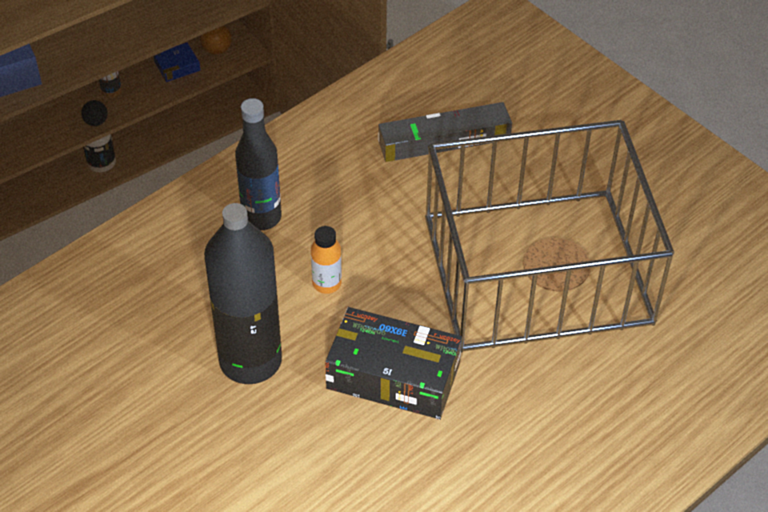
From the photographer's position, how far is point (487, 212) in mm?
2226

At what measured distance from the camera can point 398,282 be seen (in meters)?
2.14

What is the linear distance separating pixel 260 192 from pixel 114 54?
1.12 m

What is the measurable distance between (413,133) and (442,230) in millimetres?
246

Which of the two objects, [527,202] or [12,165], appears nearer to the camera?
[527,202]

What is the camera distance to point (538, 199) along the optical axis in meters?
2.23

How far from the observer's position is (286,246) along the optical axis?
2.18 metres

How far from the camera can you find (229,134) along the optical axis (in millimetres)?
3463

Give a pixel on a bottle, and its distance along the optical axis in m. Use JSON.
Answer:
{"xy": [326, 261], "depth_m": 2.071}

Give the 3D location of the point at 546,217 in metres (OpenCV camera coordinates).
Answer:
(0.243, -0.058, 2.223)

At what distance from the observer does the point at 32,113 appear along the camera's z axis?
3.25 m

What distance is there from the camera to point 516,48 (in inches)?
96.49

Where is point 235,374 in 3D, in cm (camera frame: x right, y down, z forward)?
(-20.2, 16.1, 201.8)

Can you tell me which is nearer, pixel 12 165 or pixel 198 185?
pixel 198 185

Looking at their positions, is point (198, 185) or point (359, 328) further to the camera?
point (198, 185)

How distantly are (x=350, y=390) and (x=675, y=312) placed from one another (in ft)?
1.58

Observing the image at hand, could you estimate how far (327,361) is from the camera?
1976 millimetres

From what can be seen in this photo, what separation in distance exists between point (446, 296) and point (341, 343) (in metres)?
0.20
